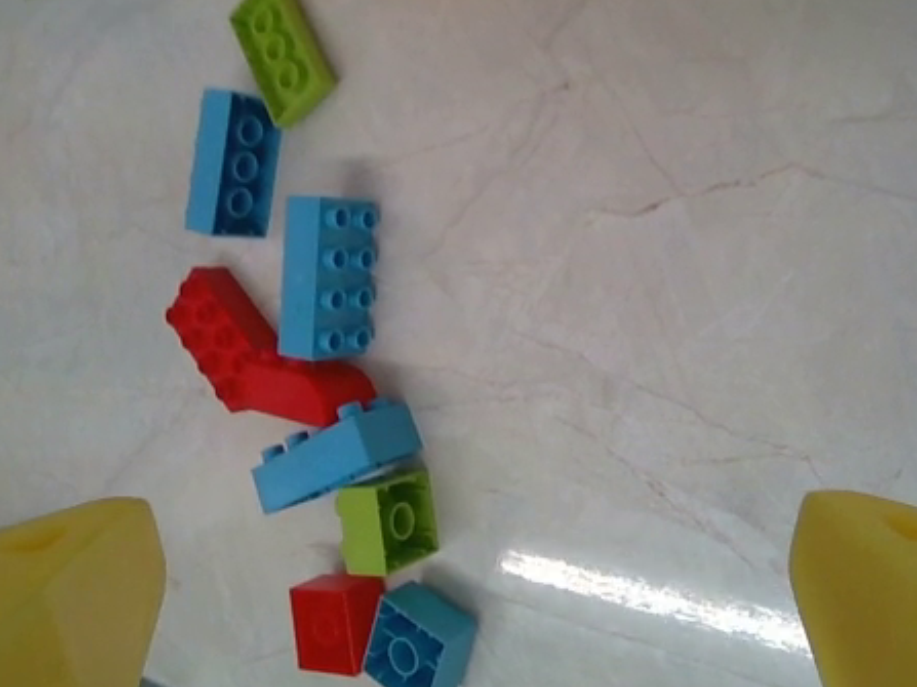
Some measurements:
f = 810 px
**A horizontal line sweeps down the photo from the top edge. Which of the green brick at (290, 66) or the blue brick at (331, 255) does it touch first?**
the green brick

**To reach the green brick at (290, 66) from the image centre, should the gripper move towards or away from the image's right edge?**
away from

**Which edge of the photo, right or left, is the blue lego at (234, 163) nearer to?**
left

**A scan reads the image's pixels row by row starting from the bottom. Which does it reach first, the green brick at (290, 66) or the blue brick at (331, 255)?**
the blue brick

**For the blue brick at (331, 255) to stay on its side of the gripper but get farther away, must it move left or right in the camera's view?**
left

